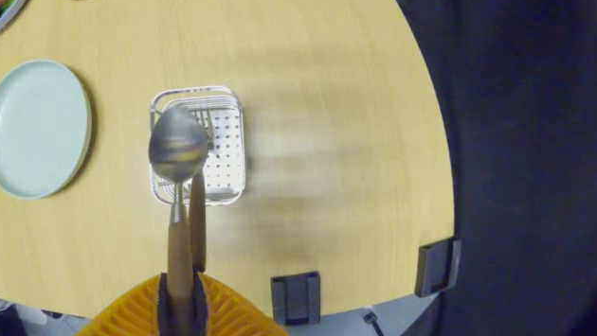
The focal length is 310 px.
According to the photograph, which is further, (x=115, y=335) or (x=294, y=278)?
(x=294, y=278)

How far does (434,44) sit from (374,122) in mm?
561

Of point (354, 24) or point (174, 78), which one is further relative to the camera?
point (354, 24)

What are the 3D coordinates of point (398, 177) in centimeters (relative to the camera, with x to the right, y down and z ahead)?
(12.3, 1.5, 35.5)

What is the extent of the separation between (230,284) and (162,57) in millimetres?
321

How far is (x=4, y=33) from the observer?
0.898 ft

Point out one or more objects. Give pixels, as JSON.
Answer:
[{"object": "spoon", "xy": [178, 177]}]

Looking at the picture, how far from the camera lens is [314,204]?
339 millimetres

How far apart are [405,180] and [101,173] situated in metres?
0.364

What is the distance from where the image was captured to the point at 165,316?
94 millimetres

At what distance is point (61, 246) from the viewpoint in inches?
11.52

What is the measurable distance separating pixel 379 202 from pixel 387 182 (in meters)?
0.027

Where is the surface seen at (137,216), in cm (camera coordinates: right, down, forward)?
(-17.9, 6.8, 31.1)

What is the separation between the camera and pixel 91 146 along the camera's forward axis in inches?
11.91

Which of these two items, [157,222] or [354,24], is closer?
[157,222]

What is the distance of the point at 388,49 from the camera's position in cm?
35.7

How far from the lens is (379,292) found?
350mm

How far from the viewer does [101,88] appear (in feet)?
1.001
